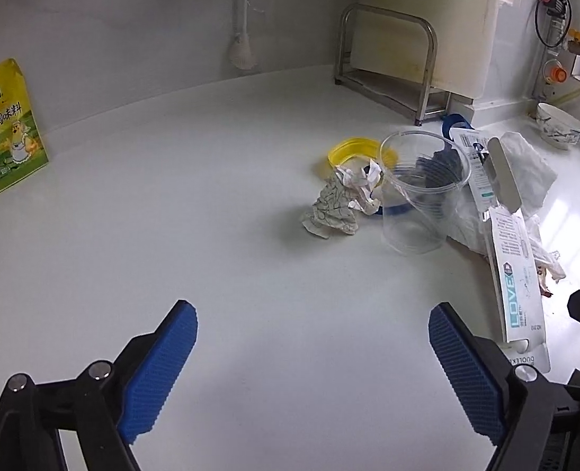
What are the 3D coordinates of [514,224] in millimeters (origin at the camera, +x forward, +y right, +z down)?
(222, 186, -7)

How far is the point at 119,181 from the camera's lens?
1.129 feet

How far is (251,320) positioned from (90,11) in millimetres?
454

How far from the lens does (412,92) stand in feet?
1.588

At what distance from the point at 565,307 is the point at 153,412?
324 mm

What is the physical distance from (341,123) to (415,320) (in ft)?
1.073

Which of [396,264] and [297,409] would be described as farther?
[396,264]

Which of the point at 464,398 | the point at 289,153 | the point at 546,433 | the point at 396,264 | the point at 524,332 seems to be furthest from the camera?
the point at 289,153

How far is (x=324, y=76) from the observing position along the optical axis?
570 mm

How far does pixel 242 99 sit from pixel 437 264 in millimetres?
419

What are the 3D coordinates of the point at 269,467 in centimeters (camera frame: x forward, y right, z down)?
(15.0, -1.4, 13.3)

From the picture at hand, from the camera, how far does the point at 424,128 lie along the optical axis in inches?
17.83

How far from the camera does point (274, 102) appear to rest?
0.507 m

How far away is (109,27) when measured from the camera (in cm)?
33.9

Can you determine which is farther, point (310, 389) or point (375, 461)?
point (310, 389)

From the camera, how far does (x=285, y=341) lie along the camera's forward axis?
212mm

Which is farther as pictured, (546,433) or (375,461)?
(375,461)

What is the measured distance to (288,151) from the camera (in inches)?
15.35

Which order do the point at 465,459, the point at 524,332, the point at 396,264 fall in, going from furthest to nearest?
the point at 396,264
the point at 524,332
the point at 465,459

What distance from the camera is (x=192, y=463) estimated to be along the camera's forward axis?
0.488 feet

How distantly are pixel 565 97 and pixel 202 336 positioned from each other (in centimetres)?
78.6

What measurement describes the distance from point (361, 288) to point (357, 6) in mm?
485

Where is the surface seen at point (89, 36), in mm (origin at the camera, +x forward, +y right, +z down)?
(330, -294, -273)
